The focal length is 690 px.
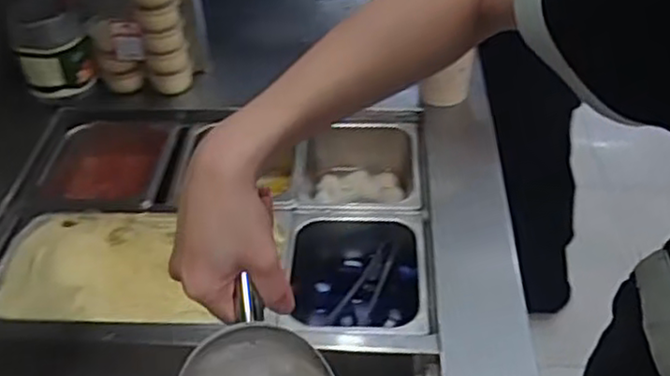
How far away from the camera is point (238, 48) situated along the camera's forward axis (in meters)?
1.023

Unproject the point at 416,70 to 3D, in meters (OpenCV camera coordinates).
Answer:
(0.051, -0.073, 0.428)

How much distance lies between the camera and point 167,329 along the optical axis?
0.670 metres

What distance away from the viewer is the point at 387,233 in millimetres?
786

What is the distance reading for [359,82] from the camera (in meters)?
0.412

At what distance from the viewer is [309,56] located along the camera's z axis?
42.1cm

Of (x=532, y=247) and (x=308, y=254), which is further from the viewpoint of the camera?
(x=532, y=247)

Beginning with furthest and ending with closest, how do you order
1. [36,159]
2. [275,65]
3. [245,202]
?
1. [275,65]
2. [36,159]
3. [245,202]

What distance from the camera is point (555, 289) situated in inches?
60.93

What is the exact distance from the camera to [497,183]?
87.5 cm

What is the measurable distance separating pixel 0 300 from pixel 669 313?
2.176ft

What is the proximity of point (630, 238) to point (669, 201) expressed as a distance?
0.404ft

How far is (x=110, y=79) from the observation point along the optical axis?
952 millimetres

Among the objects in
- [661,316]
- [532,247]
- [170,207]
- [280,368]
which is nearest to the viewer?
[661,316]

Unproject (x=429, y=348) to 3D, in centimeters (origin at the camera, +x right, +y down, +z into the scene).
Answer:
(8.8, 14.9, 64.4)

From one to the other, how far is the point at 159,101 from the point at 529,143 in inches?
31.79

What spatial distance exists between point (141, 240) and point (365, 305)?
277 millimetres

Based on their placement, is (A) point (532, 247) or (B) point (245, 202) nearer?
(B) point (245, 202)

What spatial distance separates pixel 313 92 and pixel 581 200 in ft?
4.168

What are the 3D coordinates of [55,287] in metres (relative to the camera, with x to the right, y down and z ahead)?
(-0.302, 0.108, 0.747)

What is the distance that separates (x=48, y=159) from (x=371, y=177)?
42.6 centimetres

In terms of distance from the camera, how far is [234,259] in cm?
39.6
